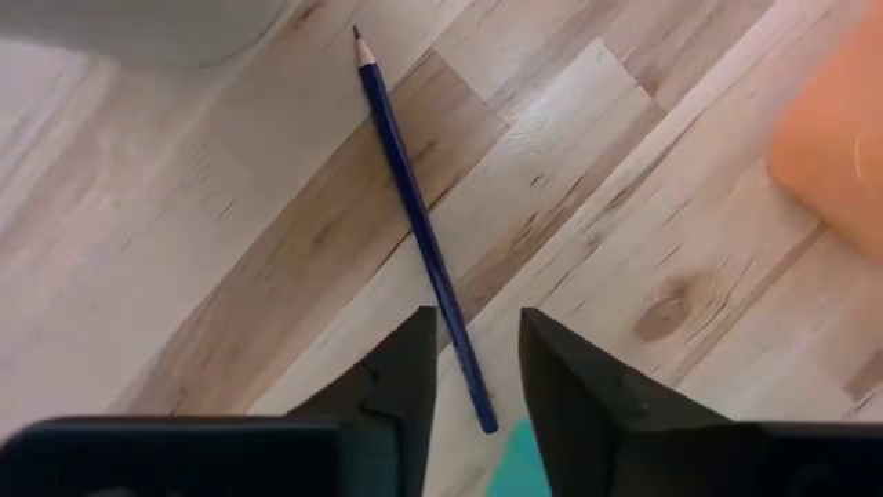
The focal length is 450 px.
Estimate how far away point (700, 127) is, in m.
0.184
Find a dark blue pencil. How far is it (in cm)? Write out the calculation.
Position in the image: (414, 221)
Edge pixels: (353, 27), (490, 432)
Span in pixels = sqrt((490 - 353)**2 + (432 - 27)**2) = 428 px
Real span ~ 17.5 cm
Depth = focal length * real span / span in pixels = 450 * 17.5 / 428 = 18.4 cm
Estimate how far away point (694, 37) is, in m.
0.177
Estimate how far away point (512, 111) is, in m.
0.175
